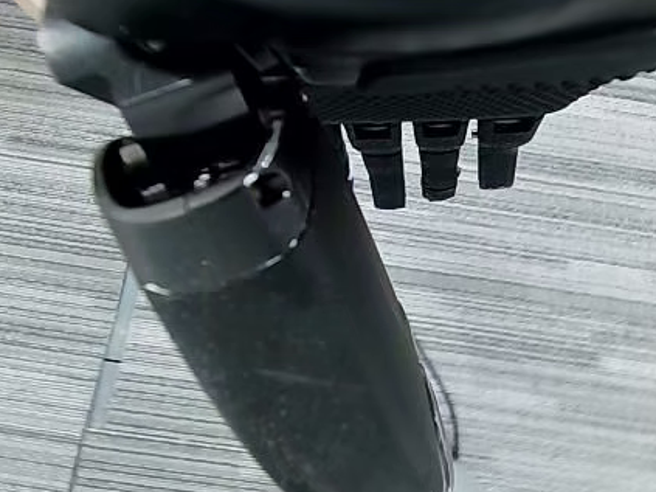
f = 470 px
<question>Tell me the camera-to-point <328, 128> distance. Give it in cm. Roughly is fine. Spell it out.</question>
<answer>eight centimetres</answer>
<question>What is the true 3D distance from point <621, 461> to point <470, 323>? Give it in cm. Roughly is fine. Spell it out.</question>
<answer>twenty-four centimetres</answer>
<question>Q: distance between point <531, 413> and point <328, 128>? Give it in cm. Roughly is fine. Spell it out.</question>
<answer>fifty-seven centimetres</answer>
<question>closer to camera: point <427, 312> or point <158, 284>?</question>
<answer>point <158, 284></answer>
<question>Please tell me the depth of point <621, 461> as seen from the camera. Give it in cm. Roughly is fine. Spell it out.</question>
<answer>fifty-three centimetres</answer>
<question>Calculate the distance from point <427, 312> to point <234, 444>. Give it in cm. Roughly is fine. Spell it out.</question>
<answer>twenty-seven centimetres</answer>
